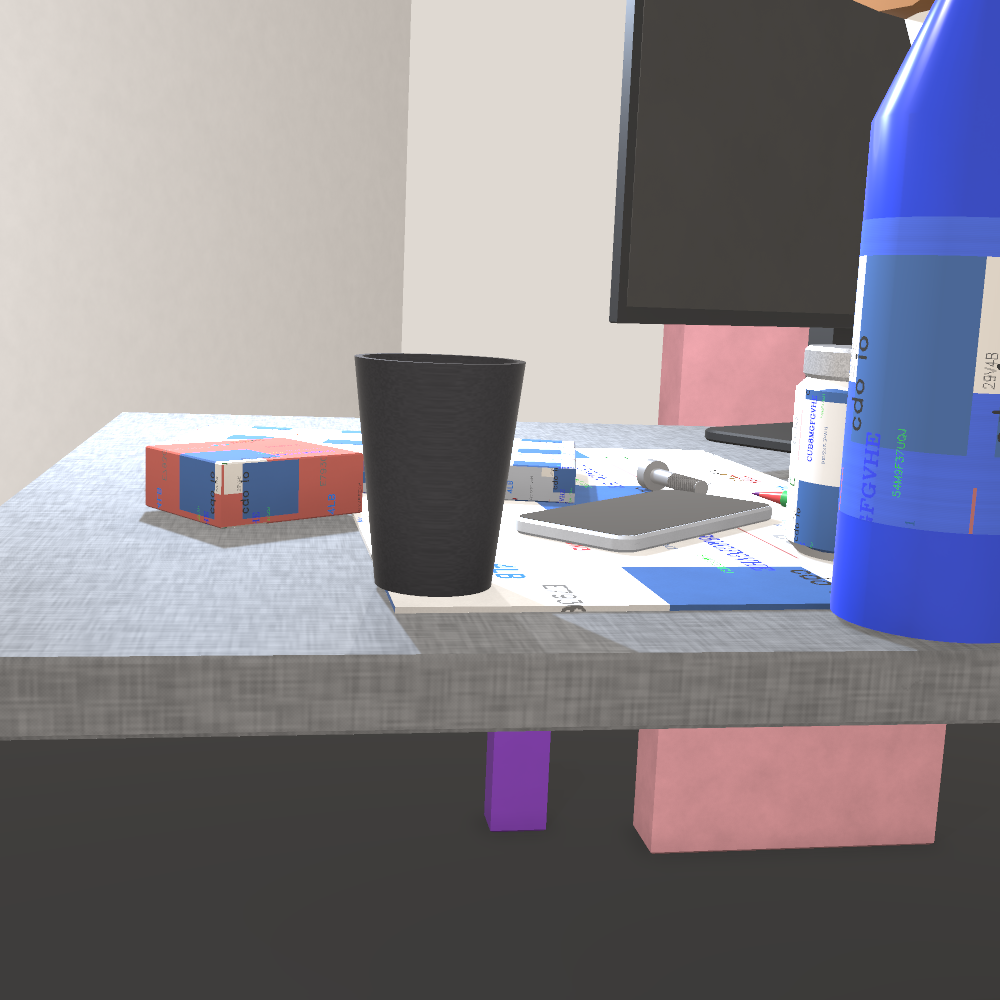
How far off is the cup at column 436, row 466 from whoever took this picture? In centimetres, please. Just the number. 47.4
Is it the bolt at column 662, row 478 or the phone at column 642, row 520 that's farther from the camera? bolt
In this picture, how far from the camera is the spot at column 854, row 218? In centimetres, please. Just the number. 106.1
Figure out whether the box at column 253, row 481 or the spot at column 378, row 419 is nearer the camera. spot at column 378, row 419
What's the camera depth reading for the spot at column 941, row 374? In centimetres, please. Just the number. 44.1
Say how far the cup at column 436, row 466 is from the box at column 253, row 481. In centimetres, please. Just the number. 16.9
